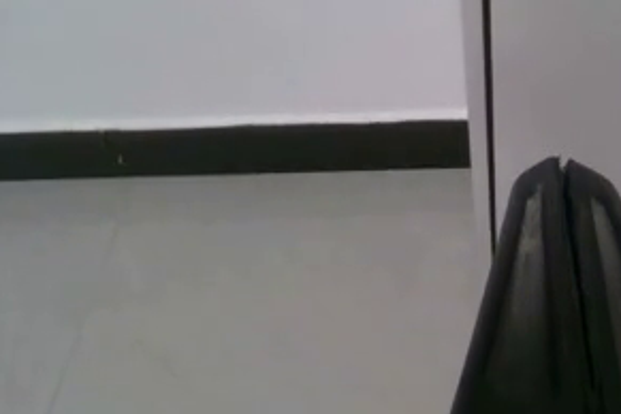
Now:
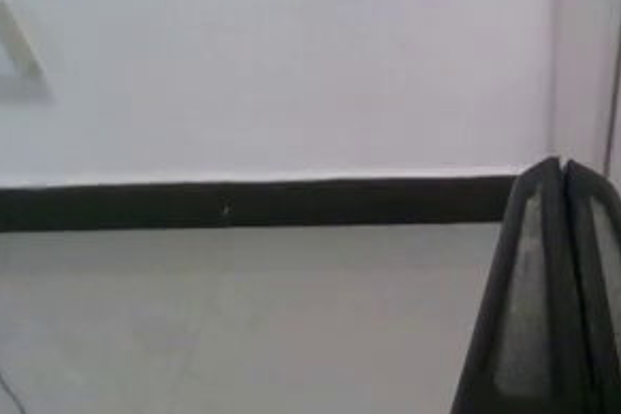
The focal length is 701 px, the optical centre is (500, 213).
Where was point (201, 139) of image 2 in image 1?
[73, 85]
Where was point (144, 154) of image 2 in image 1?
[10, 102]
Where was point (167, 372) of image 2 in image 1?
[52, 348]
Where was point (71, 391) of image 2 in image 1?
out of view
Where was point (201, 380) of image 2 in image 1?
[89, 358]
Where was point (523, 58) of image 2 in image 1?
out of view
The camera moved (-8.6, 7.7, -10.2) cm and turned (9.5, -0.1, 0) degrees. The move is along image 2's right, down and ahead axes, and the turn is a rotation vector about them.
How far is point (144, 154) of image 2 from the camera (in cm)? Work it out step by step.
In image 1: (10, 102)
Lens distortion: small
Corrected for the turn = (10, 102) rotated by (-9.5, 0.1, 0) degrees = (18, 219)
Shift in x = 18 − 144 = -126 px
Pixels from centre = 18 − 500 = -482 px
Depth = (focal length × move right − pixels from centre × move ahead) ÷ shift = (701 × (-8.6) − (-482) × (-10.2)) ÷ (-126) = (-6028.6 − 4916.4) ÷ (-126) = -10945 ÷ (-126) = 86.9 cm
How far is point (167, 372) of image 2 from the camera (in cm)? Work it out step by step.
In image 1: (52, 348)
Lens distortion: small
Corrected for the turn = (52, 348) rotated by (-9.5, 0.1, 0) degrees = (32, 473)
Shift in x = 32 − 167 = -135 px
Pixels from centre = 32 − 500 = -468 px
Depth = (focal length × move right − pixels from centre × move ahead) ÷ shift = (701 × (-8.6) − (-468) × (-10.2)) ÷ (-135) = (-6028.6 − 4773.6) ÷ (-135) = -10802.2 ÷ (-135) = 80.0 cm
